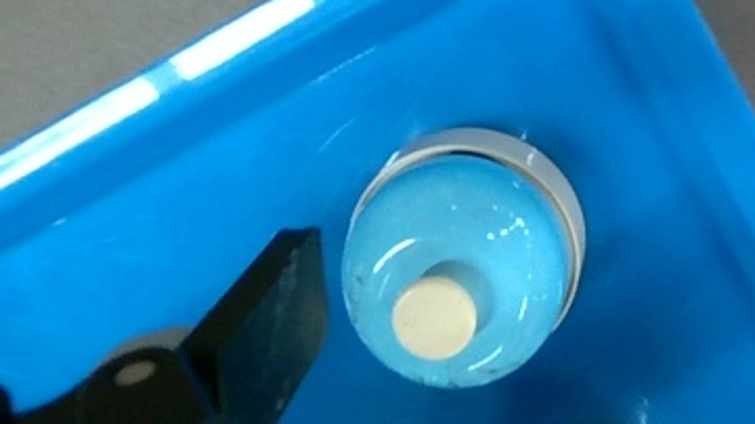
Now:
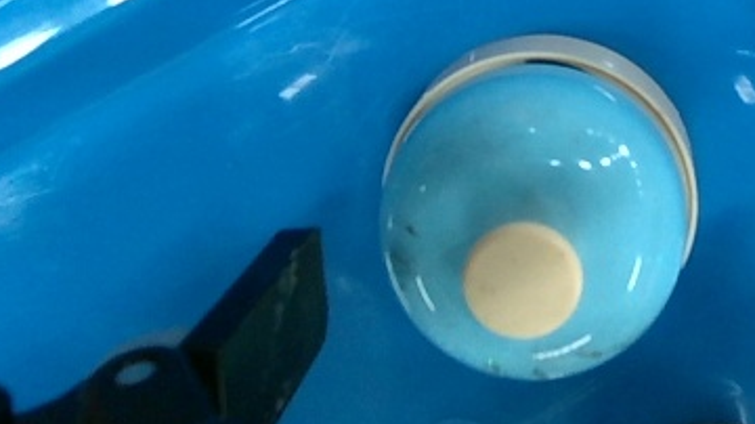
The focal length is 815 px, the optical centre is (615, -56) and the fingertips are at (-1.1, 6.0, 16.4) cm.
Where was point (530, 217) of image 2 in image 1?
[442, 272]
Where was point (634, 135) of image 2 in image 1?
[527, 209]
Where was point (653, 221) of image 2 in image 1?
[538, 271]
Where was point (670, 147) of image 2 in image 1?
[557, 216]
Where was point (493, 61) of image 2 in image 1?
[428, 151]
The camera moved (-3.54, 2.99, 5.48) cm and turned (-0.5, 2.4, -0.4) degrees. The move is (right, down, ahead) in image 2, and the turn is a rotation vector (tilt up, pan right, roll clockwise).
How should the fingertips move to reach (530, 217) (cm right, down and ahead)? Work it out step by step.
Same point in image 1: (442, 272)
Lens distortion: small
Without the rotation = (442, 272) rotated by (0.5, -2.4, 0.4) degrees = (404, 266)
Shift in x = 404 − 530 = -126 px
Pixels from centre = 404 − 615 = -211 px
Depth = (focal length × move right − pixels from centre × move ahead) ÷ shift = (815 × (-3.54) − (-211) × 5.48) ÷ (-126) = (-2885.1 − (-1156.28)) ÷ (-126) = -1728.82 ÷ (-126) = 13.7 cm
Right of the camera = (x − centre x) × depth ÷ focal length = (530 − 615) × 13.7 ÷ 815 = -1.4 cm
Down from the camera = (y − centre y) × depth ÷ focal length = (217 − (-56)) × 13.7 ÷ 815 = 4.6 cm
From the fingertips = (right, down, depth) − fingertips = (-1.4, 4.6, 13.7) − (-1.1, 6.0, 16.4) = (-0.3, -1.4, -2.7) cm
Between the fingers? maybe
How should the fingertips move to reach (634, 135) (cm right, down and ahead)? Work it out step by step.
Same point in image 1: (527, 209)
Lens distortion: small
Without the rotation = (527, 209) rotated by (0.5, -2.4, 0.4) degrees = (491, 202)
Shift in x = 491 − 634 = -143 px
Pixels from centre = 491 − 615 = -124 px
Depth = (focal length × move right − pixels from centre × move ahead) ÷ shift = (815 × (-3.54) − (-124) × 5.48) ÷ (-143) = (-2885.1 − (-679.52)) ÷ (-143) = -2205.58 ÷ (-143) = 15.4 cm
Right of the camera = (x − centre x) × depth ÷ focal length = (634 − 615) × 15.4 ÷ 815 = 0.4 cm
Down from the camera = (y − centre y) × depth ÷ focal length = (135 − (-56)) × 15.4 ÷ 815 = 3.6 cm
From the fingertips = (right, down, depth) − fingertips = (0.4, 3.6, 15.4) − (-1.1, 6.0, 16.4) = (1.5, -2.4, -1.0) cm
Between the fingers? no
